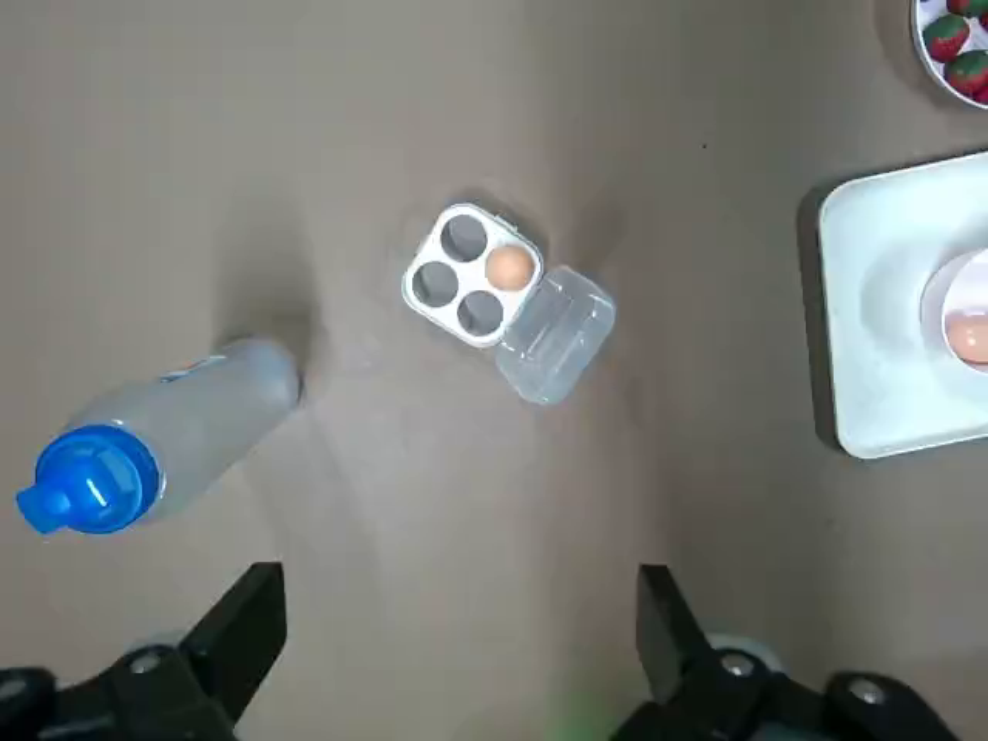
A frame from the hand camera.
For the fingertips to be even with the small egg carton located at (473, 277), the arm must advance 38 centimeters.
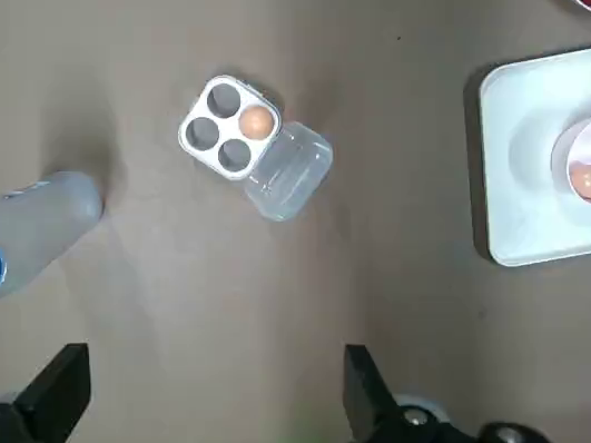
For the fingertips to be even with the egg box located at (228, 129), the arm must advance 38 centimeters.
